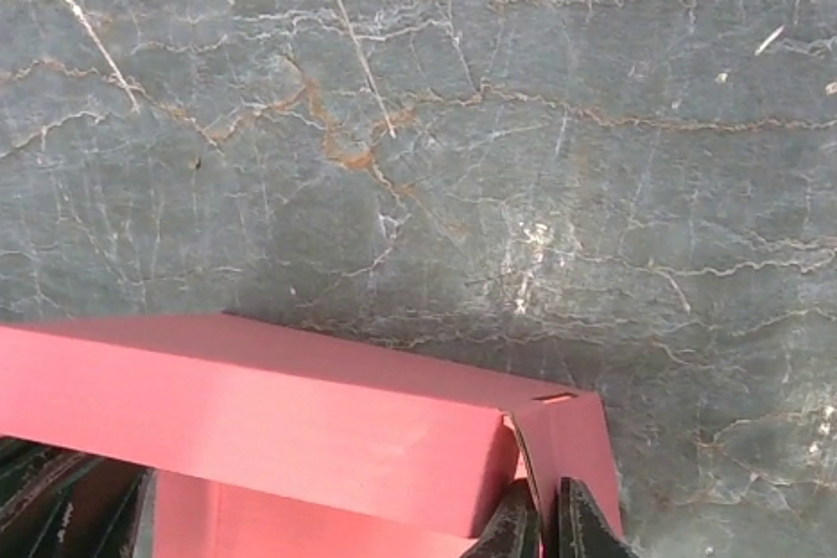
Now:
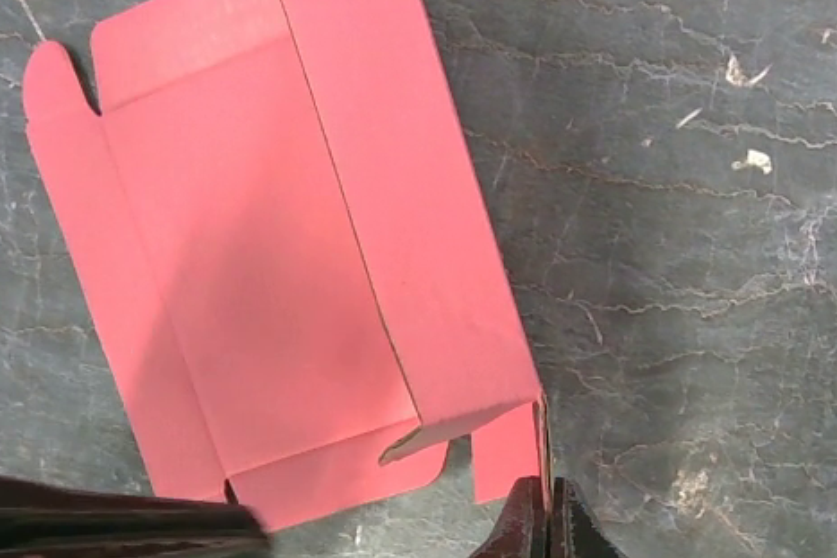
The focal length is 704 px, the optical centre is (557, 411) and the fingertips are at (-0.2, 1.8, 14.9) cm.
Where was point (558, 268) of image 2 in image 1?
[634, 234]
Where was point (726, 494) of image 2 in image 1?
out of view
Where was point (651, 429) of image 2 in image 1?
[752, 402]
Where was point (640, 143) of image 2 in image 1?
[715, 79]
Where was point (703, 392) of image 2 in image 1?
[809, 356]
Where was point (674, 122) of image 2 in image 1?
[753, 48]
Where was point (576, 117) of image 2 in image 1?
[638, 61]
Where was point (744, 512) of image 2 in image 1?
out of view
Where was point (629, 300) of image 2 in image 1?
[717, 261]
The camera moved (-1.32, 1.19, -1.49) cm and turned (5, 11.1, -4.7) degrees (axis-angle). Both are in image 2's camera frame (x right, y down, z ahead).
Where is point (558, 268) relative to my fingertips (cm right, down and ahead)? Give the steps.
In image 1: (634, 234)
Lens distortion: small
Without the rotation = (634, 234) rotated by (-5, -11.1, 4.7) degrees = (509, 300)
Shift in x = 509 - 558 = -49 px
Pixels from centre = 509 - 557 = -48 px
Depth = (focal length · move right - pixels from centre · move ahead) / shift = (704 · (-1.32) - (-48) · (-1.49)) / (-49) = (-929.28 - 71.52) / (-49) = -1000.8 / (-49) = 20.4 cm
Right of the camera = (x - centre x) · depth / focal length = (558 - 557) · 20.4 / 704 = 0.0 cm
Down from the camera = (y - centre y) · depth / focal length = (268 - 411) · 20.4 / 704 = -4.1 cm
From the fingertips = (right, down, depth) - fingertips = (0.0, -4.1, 20.4) - (-0.2, 1.8, 14.9) = (0.2, -5.9, 5.5) cm
Between the fingers? no
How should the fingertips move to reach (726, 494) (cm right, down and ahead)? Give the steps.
In image 1: out of view, so can't triangulate
Depth by eye ≈ 20.8 cm
Right of the camera = (x - centre x) · depth / focal length = (726 - 557) · 20.8 / 704 = 5.0 cm
Down from the camera = (y - centre y) · depth / focal length = (494 - 411) · 20.8 / 704 = 2.5 cm
From the fingertips = (right, down, depth) - fingertips = (5.0, 2.5, 20.8) - (-0.2, 1.8, 14.9) = (5.2, 0.7, 5.9) cm
Between the fingers? no
